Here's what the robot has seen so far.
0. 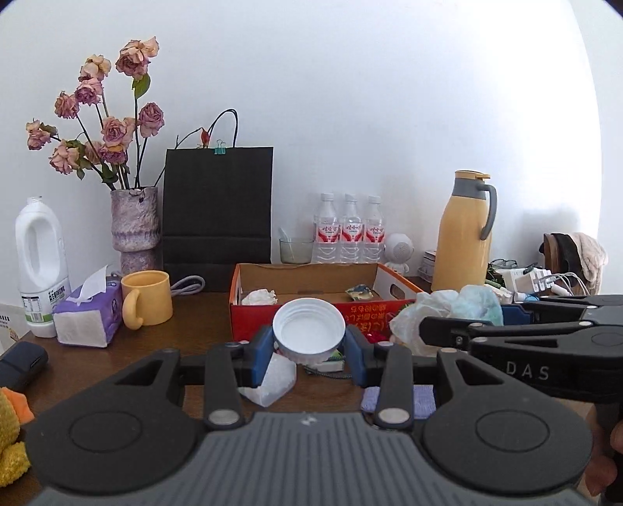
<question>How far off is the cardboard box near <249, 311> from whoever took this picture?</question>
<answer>about 0.417 metres</answer>
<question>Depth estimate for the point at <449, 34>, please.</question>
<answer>about 0.672 metres</answer>
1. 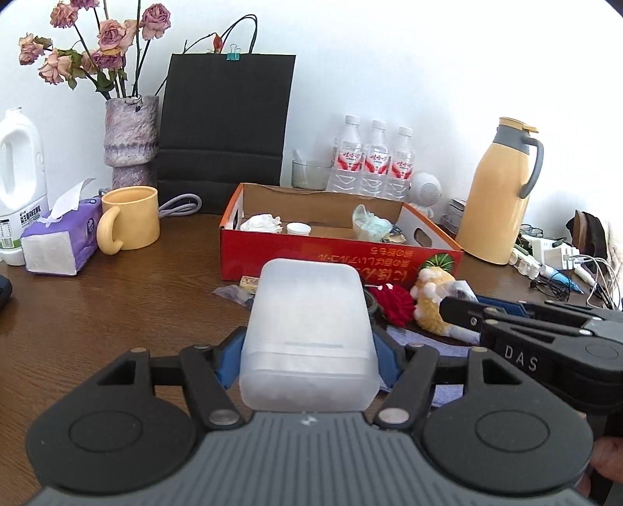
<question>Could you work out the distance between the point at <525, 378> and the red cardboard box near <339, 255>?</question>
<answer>about 0.295 metres</answer>
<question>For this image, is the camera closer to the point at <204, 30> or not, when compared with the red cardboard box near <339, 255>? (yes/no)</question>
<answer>no</answer>
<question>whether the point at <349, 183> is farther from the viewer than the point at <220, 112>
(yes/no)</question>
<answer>yes</answer>
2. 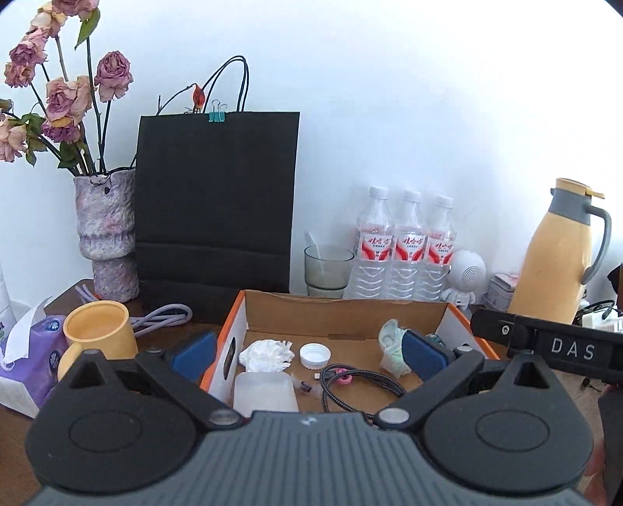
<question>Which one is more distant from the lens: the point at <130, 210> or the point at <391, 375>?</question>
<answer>the point at <130, 210></answer>
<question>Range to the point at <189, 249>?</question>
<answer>about 0.421 metres</answer>
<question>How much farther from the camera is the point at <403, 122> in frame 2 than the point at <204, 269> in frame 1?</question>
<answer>0.089 metres</answer>
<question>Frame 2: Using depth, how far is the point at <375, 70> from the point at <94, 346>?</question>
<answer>about 0.594 metres</answer>
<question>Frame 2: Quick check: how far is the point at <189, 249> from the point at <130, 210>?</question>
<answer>about 0.147 metres</answer>
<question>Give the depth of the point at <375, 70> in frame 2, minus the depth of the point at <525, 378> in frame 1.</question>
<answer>0.365 metres</answer>
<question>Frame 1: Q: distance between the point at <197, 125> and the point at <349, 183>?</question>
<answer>about 0.347 metres</answer>
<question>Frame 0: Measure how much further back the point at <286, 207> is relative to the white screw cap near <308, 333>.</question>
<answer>about 0.606 metres</answer>
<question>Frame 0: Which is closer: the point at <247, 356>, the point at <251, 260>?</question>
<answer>the point at <247, 356></answer>
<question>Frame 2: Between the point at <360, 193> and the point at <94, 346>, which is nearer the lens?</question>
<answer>the point at <94, 346></answer>
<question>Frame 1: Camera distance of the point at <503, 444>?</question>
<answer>about 0.042 metres</answer>
